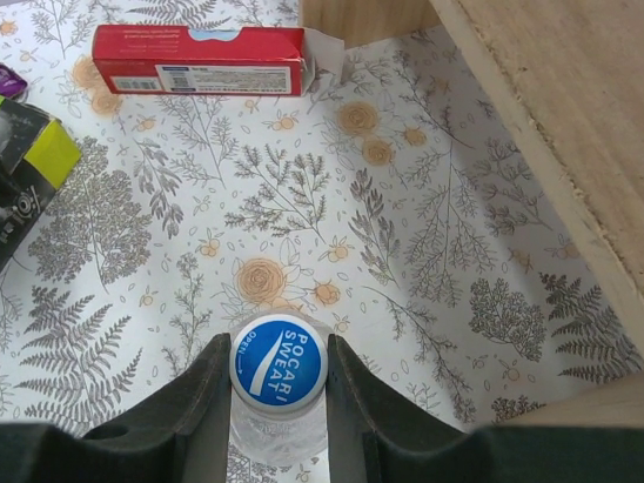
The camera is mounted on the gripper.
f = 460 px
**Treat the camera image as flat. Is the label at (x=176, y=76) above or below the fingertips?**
above

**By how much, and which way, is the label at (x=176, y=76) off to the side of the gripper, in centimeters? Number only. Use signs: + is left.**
10.0

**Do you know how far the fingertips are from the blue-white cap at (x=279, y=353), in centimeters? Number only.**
1.8

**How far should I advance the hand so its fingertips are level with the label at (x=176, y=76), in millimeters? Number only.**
336

